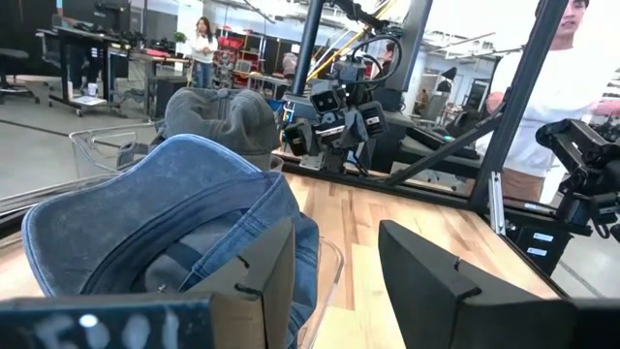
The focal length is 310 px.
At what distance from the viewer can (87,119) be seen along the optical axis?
3369mm

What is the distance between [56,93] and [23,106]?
13.42 inches

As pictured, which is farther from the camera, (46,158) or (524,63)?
(46,158)

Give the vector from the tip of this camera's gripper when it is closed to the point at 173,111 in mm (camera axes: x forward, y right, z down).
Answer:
(337, -208, -114)

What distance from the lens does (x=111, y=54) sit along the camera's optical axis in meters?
3.588

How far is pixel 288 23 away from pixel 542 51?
412.2cm

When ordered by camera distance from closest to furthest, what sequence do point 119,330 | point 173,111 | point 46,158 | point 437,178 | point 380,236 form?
point 119,330 < point 380,236 < point 173,111 < point 437,178 < point 46,158

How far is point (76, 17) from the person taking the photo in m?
3.558

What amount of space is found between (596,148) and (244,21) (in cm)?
445.2

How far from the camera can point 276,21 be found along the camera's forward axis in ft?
13.960

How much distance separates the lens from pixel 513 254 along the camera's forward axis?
572 millimetres

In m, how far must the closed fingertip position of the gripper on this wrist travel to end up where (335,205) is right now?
0.533

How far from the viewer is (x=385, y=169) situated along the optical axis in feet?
3.526

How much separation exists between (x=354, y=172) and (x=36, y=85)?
4387mm

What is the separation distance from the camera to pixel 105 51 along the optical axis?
3.546m

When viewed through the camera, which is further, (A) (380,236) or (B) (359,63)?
(B) (359,63)

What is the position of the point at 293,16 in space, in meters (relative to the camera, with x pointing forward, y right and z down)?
(4.211, -0.264, -2.162)

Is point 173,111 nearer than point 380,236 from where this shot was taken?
No

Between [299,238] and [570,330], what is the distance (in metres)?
0.210

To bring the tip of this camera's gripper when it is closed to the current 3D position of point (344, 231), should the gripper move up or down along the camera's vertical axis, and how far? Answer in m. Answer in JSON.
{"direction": "down", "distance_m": 0.073}

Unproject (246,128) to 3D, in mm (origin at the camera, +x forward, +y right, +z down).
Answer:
(460, -97, -72)

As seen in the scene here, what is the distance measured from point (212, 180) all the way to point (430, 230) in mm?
471

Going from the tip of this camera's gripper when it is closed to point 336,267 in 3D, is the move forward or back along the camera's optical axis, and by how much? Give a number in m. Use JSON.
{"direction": "forward", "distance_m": 0.324}

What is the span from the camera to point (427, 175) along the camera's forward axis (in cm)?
96.7

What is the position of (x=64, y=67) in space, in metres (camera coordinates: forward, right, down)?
(3.414, -2.732, -1.210)

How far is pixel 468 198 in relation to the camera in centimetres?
77.1

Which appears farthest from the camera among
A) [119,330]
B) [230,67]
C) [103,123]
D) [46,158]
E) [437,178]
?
[230,67]
